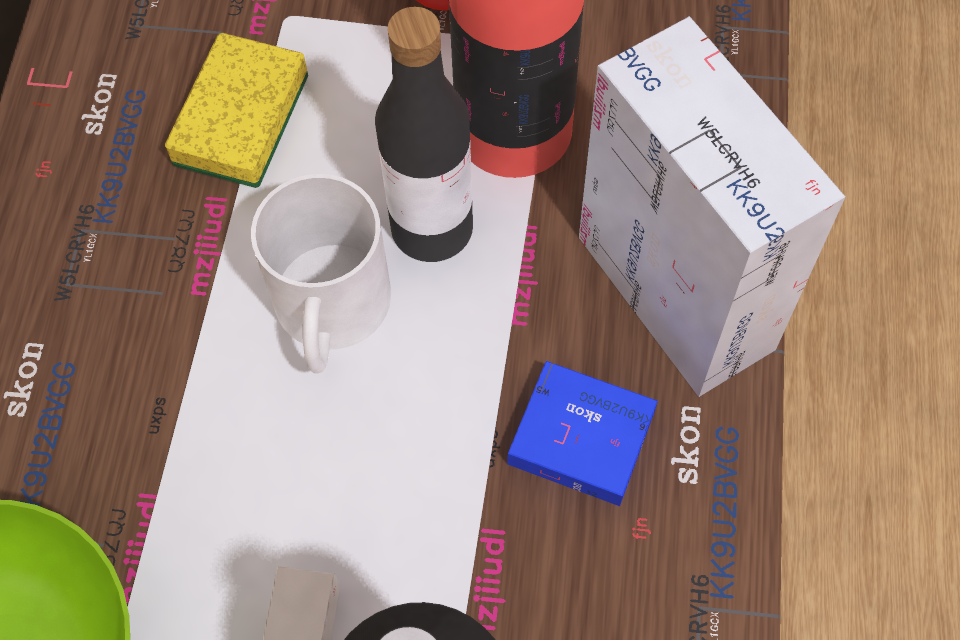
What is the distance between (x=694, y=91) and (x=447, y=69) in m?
0.31

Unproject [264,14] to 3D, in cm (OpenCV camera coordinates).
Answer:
(-17.0, -24.2, 106.7)

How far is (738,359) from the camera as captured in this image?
2.956 ft

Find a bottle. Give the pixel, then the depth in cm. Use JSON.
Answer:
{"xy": [424, 144], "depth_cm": 83.5}

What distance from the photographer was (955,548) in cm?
154.9

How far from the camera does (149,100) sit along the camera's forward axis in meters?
1.03

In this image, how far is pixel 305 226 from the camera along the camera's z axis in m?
0.94

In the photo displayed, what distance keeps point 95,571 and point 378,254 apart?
0.27 m

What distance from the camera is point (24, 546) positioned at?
85.2cm

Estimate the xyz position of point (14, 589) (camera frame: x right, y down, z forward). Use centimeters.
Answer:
(-29.7, 17.2, 86.2)

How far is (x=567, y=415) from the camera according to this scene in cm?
89.4

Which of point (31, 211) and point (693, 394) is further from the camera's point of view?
point (31, 211)

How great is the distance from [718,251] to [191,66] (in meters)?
0.48

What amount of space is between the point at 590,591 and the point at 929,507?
837 mm

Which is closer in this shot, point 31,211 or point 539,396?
point 539,396

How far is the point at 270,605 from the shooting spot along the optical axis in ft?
2.72

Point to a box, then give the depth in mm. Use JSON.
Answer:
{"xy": [582, 433], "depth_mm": 889}

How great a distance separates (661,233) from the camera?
83.2cm

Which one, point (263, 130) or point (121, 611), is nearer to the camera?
point (121, 611)
